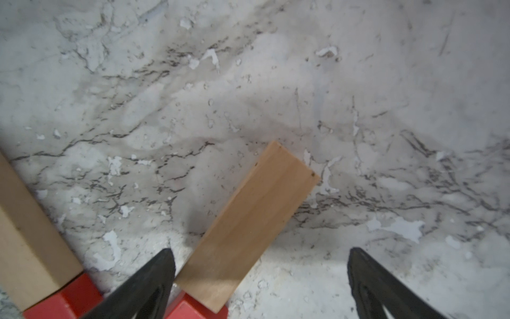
what's the side-to-side gap from the fingers to the red bar at (190, 309)
=> left 0.036 m
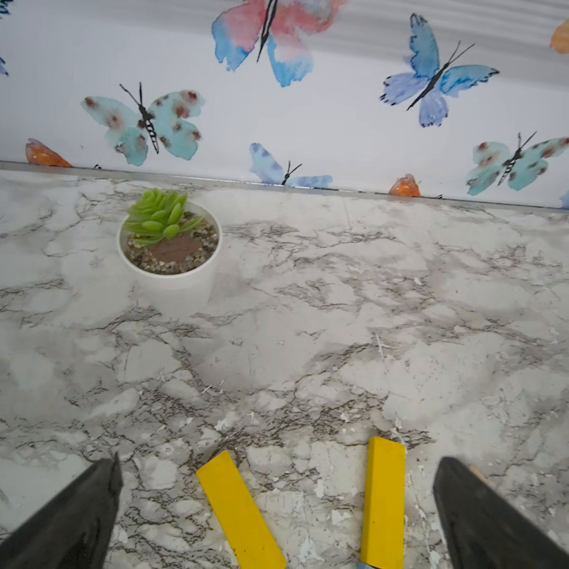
what's the side-to-side gap from the fingers to the yellow bars
=> left 0.024 m
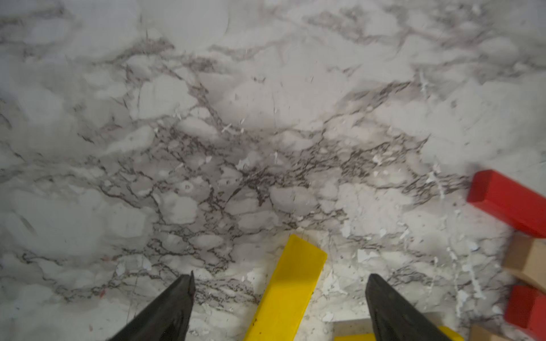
what's the side-to-side gap from the fingers to the slanted yellow bar at (291, 292)
=> right 0.011 m
